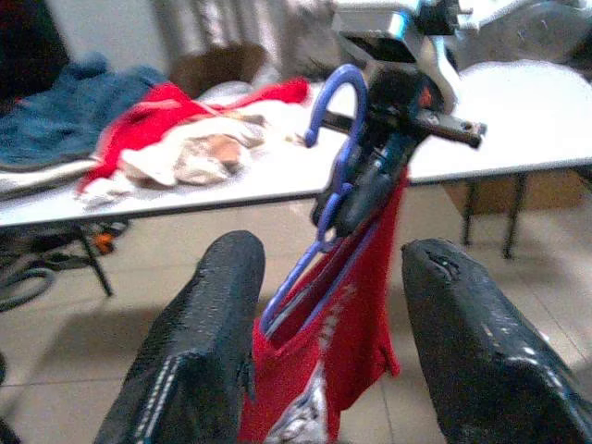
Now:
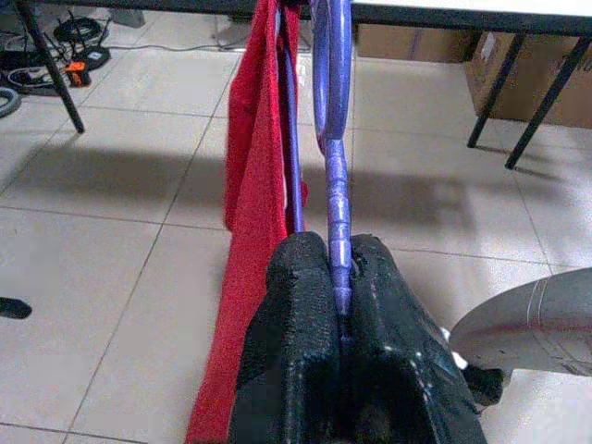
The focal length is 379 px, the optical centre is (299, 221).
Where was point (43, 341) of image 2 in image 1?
out of view
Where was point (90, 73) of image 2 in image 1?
[114, 241]
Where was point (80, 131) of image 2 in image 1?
[108, 295]
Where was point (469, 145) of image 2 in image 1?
[462, 243]
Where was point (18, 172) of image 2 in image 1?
[54, 345]
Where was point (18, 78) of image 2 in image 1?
[53, 257]
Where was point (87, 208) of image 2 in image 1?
[121, 369]
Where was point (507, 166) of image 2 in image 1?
[502, 256]
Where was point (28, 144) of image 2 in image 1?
[63, 316]
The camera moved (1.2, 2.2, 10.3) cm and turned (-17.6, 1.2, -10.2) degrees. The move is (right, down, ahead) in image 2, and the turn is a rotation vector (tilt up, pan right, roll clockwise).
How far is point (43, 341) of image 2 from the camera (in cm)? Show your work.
Match in image 1: out of view, so can't triangulate
Depth by eye ≈ 85.1 cm
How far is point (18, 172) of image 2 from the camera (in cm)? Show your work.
Match in image 1: (54, 345)
Lens distortion: small
Corrected for the turn = (54, 345) rotated by (17.6, -1.2, 10.2) degrees = (44, 181)
Disparity in x = 44 − 18 = 26 px
Pixels from centre = 44 − 299 = -255 px
Depth = (focal length × move right − pixels from centre × move ahead) / disparity = (379 × 1.2 − (-255) × 10.3) / 26 = (454.8 − (-2626.5)) / 26 = 3081.3 / 26 = 118.5 cm
